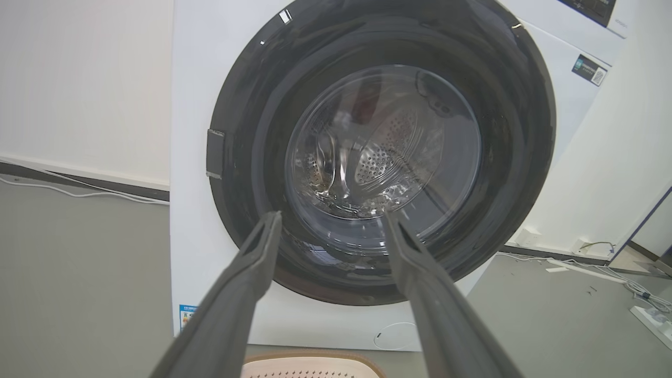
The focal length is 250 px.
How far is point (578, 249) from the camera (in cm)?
105.7
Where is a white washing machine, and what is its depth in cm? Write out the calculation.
Location: (365, 108)
Edges: (171, 175), (545, 175)
Apparent size = 545 − 171 = 374 px
True size ≈ 53.0 cm
Depth = focal length × true size ÷ apparent size = 250 × 53.0 ÷ 374 = 35.4 cm
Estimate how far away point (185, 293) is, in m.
0.434
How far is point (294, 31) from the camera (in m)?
0.271
